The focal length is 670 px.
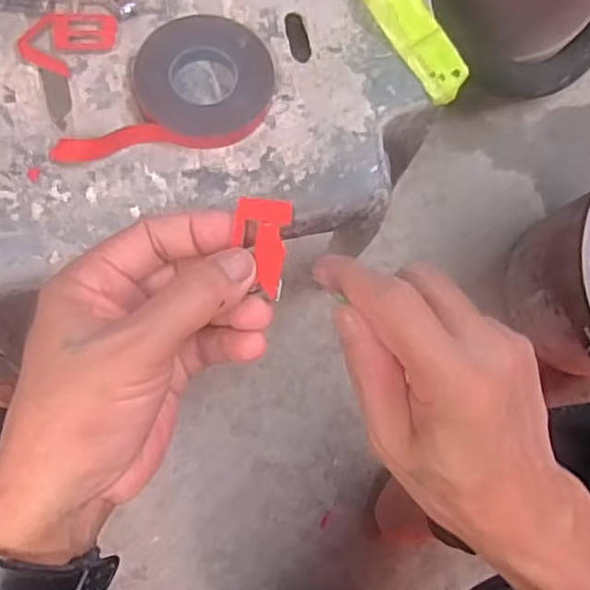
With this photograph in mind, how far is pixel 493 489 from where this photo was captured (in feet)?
0.900

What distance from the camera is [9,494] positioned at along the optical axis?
240 mm

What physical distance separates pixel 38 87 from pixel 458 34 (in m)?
0.534

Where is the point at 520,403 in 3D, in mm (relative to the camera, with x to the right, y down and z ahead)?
(92, 45, 278)

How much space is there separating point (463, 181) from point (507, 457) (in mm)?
622

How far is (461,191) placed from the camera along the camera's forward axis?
845mm

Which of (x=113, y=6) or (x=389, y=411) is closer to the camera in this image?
(x=389, y=411)

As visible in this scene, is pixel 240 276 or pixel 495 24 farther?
pixel 495 24

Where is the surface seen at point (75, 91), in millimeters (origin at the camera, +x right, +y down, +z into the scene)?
(-133, -122, 402)

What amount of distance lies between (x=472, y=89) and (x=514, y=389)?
66.7 centimetres

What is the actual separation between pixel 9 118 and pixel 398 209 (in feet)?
1.781

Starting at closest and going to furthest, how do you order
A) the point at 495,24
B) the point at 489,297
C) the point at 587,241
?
the point at 587,241 < the point at 495,24 < the point at 489,297

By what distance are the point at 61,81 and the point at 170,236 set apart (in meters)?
0.177

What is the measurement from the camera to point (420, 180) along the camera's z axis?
2.775 feet

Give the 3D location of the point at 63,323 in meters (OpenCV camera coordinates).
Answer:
(-0.090, 0.011, 0.257)

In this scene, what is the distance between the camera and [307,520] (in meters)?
0.775

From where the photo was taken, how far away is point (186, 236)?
288 mm

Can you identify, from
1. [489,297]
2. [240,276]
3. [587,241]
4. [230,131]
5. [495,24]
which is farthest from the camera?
[489,297]

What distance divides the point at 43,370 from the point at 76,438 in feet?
0.098

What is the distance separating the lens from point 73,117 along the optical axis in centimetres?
39.7

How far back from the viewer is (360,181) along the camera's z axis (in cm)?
40.7

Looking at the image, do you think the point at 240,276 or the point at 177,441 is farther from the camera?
the point at 177,441

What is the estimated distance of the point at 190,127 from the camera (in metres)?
0.403
